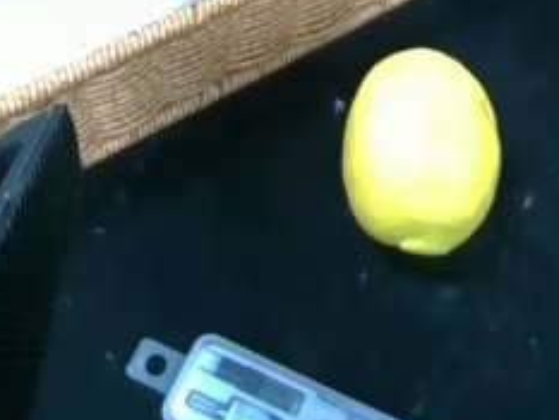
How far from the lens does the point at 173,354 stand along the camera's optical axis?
0.300m

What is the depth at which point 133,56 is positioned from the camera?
28.0 cm

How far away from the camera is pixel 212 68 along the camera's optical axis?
321 mm

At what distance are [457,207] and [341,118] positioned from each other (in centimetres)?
8.4

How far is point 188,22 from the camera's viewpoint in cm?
28.2

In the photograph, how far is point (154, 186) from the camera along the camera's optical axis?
12.98 inches

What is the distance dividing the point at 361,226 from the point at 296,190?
1.57 inches

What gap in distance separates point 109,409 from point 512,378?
5.97 inches

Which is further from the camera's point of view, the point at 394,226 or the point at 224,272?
the point at 224,272

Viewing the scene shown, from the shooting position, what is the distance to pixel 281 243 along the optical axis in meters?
0.320

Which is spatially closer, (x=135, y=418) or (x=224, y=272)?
(x=135, y=418)

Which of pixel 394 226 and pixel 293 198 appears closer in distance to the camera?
pixel 394 226

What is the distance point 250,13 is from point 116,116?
68 millimetres

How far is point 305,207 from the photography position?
0.326 metres

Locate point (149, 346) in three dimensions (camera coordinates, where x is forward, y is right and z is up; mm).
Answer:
(302, -49, -51)

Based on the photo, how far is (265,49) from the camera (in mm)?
332

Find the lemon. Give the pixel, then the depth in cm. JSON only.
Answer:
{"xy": [423, 150], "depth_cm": 27.5}

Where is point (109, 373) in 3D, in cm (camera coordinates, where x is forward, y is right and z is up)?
(29.9, -6.4, -6.1)
